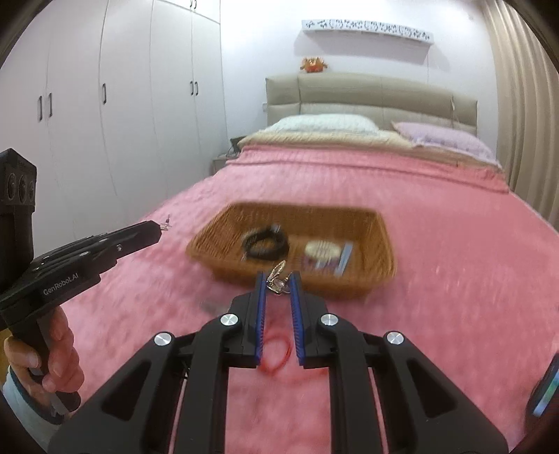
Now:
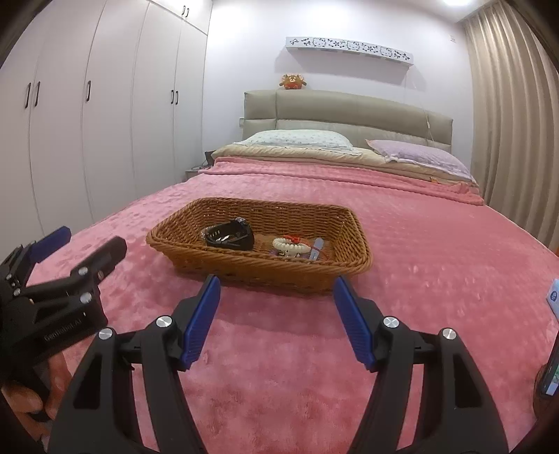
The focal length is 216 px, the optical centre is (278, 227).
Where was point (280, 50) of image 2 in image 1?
[297, 33]
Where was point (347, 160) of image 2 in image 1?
[373, 145]
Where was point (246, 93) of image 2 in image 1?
[267, 79]
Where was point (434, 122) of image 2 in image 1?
[459, 103]
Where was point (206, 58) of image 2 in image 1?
[222, 47]
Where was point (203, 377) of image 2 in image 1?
[247, 377]
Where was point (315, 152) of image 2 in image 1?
[341, 137]
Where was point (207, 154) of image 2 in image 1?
[232, 141]
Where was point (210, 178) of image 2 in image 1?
[239, 170]
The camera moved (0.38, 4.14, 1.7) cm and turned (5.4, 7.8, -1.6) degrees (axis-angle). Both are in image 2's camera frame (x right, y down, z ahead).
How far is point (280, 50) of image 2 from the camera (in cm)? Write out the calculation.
Match in image 1: (297, 33)
Lens distortion: too large to triangulate
Depth by eye ≈ 151.4 cm
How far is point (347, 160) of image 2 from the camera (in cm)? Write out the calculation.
Match in image 1: (373, 145)
Lens distortion: too large to triangulate
Depth by eye ≈ 109.9 cm
